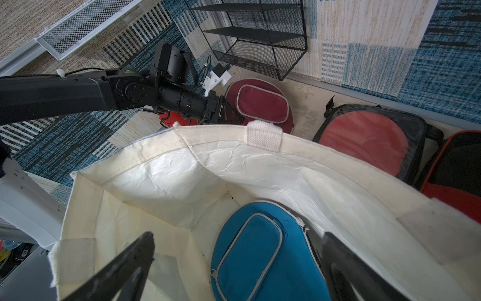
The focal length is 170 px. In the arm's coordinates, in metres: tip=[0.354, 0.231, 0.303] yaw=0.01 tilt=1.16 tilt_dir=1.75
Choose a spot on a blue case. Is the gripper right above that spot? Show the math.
Blue case: pixel (259, 250)
Going straight down, the gripper lands at: (293, 276)
Gap right in the image ≈ -0.055 m
Gap up in the image ≈ 0.039 m
Image right, in the arm's axes = (cos(yaw), sin(yaw)) = (cos(0.01), sin(0.01)) = (1.000, 0.010)
Image up, in the arm's axes = (-sin(yaw), cos(yaw)) = (-0.010, 1.000)
Move = gap right × image right + gap up × image up = -0.055 × (1.000, 0.010) + 0.039 × (-0.010, 1.000) = (-0.055, 0.038) m
New position = tip + move = (0.354, 0.231) + (-0.055, 0.038) = (0.299, 0.269) m
Distance to move = √((-0.055)² + 0.038²) = 0.067 m
Lined up (within 0.02 m)? 0.067 ≥ 0.02, so no
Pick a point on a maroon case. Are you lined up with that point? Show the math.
Maroon case: pixel (262, 104)
Going straight down, the gripper lands at: (293, 276)
Gap right in the image ≈ -0.013 m
Gap up in the image ≈ 0.375 m
Image right, in the arm's axes = (cos(yaw), sin(yaw)) = (cos(0.01), sin(0.01)) = (1.000, 0.010)
Image up, in the arm's axes = (-sin(yaw), cos(yaw)) = (-0.010, 1.000)
Move = gap right × image right + gap up × image up = -0.013 × (1.000, 0.010) + 0.375 × (-0.010, 1.000) = (-0.017, 0.375) m
New position = tip + move = (0.354, 0.231) + (-0.017, 0.375) = (0.337, 0.606) m
Distance to move = √((-0.017)² + 0.375²) = 0.375 m
Lined up (within 0.02 m)? 0.375 ≥ 0.02, so no
